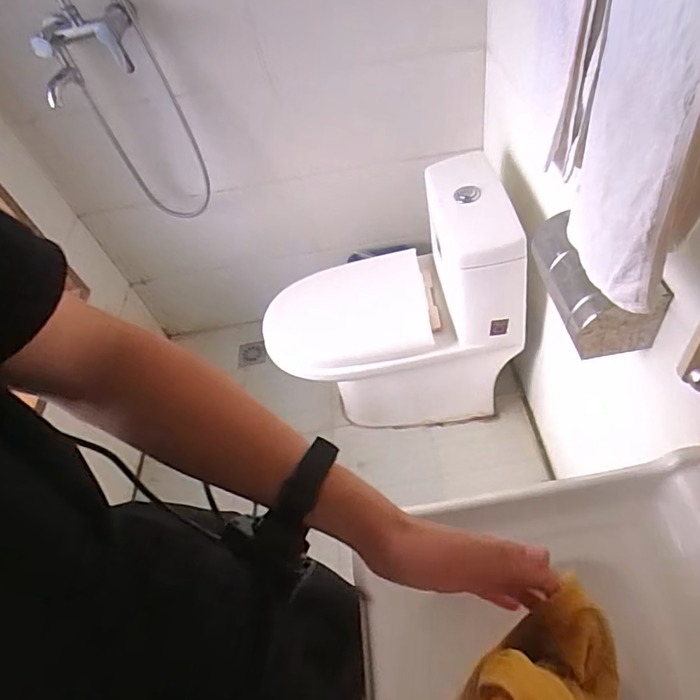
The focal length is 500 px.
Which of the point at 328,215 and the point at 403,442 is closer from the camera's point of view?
the point at 403,442

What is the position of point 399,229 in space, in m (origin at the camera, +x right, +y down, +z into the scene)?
(0.175, -0.418, 1.700)

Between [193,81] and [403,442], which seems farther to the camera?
[403,442]

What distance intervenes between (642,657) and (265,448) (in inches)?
21.15

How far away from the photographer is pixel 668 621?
59.9 cm

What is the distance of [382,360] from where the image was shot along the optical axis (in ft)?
4.040

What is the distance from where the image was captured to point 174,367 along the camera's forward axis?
381 millimetres

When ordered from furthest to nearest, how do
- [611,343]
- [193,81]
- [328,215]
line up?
[328,215]
[193,81]
[611,343]

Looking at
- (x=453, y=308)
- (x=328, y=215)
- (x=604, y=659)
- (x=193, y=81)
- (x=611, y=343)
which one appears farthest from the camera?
(x=328, y=215)

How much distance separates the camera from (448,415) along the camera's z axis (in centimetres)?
150.5

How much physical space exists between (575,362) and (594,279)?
2.862 feet

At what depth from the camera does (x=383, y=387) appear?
144.0 centimetres

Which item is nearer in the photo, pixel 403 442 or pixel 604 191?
pixel 604 191

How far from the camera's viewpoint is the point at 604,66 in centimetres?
45.6

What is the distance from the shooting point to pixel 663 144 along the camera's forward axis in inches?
14.79

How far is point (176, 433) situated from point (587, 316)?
20.26 inches

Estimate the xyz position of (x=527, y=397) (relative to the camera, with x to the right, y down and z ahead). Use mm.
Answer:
(537, 140, 1496)

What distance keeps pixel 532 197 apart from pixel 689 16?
0.977 m

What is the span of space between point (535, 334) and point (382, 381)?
448mm

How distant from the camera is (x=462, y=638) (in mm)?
593

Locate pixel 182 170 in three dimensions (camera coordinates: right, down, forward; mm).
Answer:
(-458, -500, 1399)

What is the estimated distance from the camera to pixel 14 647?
0.394 metres

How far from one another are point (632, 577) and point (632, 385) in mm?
839
